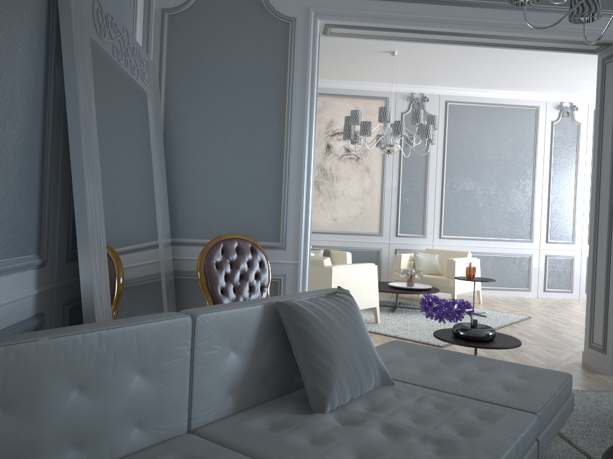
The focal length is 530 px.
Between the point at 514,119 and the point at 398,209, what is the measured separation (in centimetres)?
199

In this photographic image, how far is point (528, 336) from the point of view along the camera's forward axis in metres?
4.58

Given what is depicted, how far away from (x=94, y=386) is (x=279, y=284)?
2.13m

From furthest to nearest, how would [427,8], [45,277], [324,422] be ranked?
[427,8]
[45,277]
[324,422]

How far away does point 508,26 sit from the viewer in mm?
3394

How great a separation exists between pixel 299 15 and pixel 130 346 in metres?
2.60

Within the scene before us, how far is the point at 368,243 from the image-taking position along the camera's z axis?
23.0ft

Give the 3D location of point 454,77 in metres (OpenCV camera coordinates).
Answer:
(1.82, -1.75, 6.53)

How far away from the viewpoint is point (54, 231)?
187 centimetres

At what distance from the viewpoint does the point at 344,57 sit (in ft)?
19.4

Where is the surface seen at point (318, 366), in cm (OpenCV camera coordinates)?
(4, 44, 159)

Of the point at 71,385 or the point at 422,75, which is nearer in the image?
the point at 71,385

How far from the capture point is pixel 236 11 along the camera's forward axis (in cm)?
327

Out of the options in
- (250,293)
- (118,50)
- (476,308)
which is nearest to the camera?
(118,50)

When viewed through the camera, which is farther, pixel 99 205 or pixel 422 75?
pixel 422 75

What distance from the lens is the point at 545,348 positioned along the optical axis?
4177 millimetres

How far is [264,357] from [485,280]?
4.28m

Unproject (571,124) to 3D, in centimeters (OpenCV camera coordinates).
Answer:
(359, -130, 718)

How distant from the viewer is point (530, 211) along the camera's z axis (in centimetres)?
716

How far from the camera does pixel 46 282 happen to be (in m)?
1.83

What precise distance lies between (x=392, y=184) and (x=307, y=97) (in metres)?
3.92

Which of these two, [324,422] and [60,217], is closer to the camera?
[324,422]

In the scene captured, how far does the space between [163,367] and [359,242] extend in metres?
5.77
